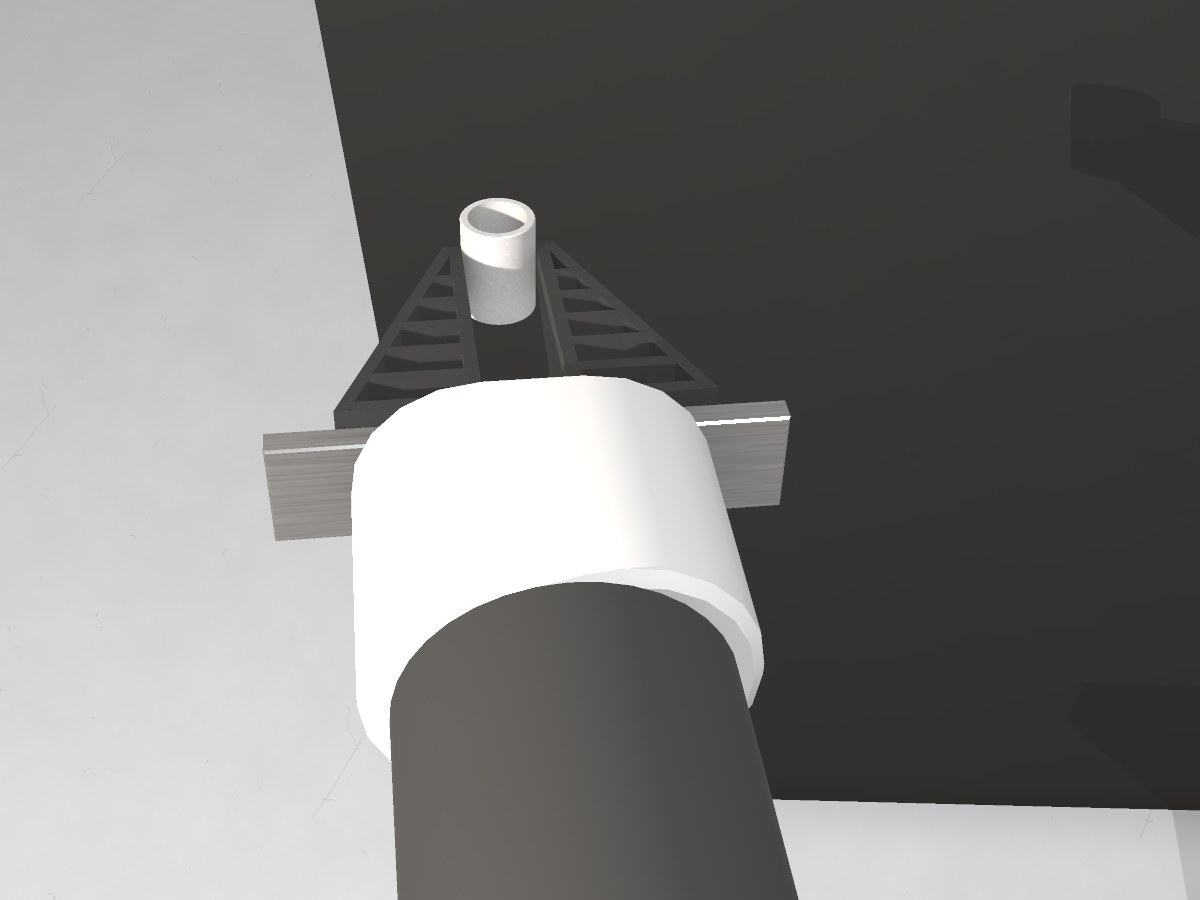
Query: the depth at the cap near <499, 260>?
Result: 376 mm.
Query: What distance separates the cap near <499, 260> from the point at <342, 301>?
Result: 1070 mm.
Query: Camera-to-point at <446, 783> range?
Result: 244 mm.
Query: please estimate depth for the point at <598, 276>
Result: 710 mm.
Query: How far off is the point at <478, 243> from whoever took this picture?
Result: 375 mm.
